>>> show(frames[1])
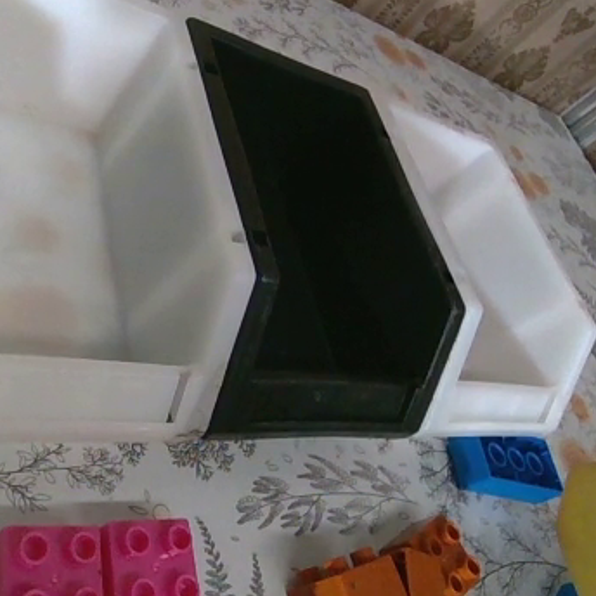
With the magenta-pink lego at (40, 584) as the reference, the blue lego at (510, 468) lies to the right in the picture.
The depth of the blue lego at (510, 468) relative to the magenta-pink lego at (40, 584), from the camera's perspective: farther.
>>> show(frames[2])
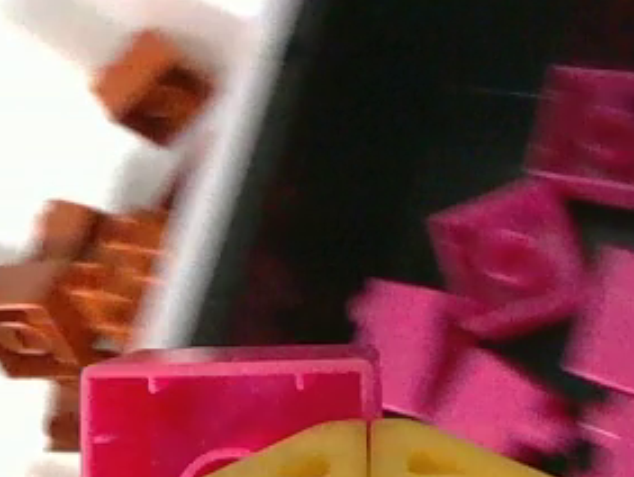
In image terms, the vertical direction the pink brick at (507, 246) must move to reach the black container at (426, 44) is up.
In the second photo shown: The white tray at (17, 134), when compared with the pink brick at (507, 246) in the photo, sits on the left.
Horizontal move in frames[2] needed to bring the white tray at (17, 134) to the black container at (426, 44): right.
